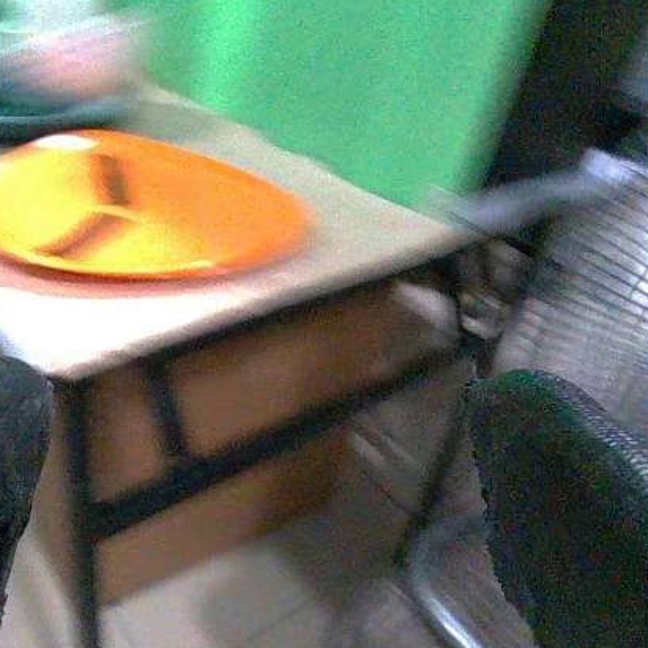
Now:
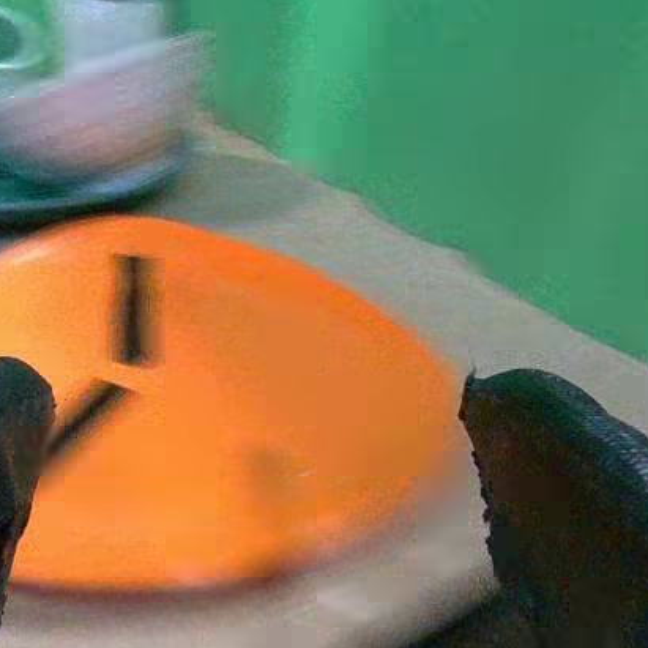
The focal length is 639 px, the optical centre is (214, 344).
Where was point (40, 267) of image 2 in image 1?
[50, 158]
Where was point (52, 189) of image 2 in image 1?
[44, 112]
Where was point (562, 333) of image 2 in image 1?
[369, 201]
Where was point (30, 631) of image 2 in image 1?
[99, 294]
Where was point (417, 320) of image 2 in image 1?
[286, 194]
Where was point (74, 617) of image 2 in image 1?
[118, 291]
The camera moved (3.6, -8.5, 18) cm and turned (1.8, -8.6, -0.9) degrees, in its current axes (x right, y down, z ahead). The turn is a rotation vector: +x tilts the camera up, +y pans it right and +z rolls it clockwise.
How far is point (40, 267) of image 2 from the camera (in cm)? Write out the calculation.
Match in image 1: (50, 158)
Lens distortion: small
Corrected for the turn = (50, 158) rotated by (-1.8, 8.6, 0.9) degrees = (153, 182)
Parallax in x = 153 - 40 = 113 px
Pixels from centre = 153 - 214 = -61 px
Depth = (focal length * move right - pixels from centre * move ahead) / parallax = (639 * 3.6 - (-61) * 18) / 113 = (2300.4 - (-1098)) / 113 = 3398.4 / 113 = 30.1 cm
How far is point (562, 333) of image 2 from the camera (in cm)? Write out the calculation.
Match in image 1: (369, 201)
Lens distortion: small
Corrected for the turn = (369, 201) rotated by (-1.8, 8.6, 0.9) degrees = (476, 219)
Parallax in y = 219 - 333 = -114 px
Pixels from centre = 219 - 344 = -125 px
Depth = (focal length * move down - pixels from centre * move ahead) / parallax = (639 * (-8.5) - (-125) * 18) / (-114) = (-5431.5 - (-2250)) / (-114) = -3181.5 / (-114) = 27.9 cm
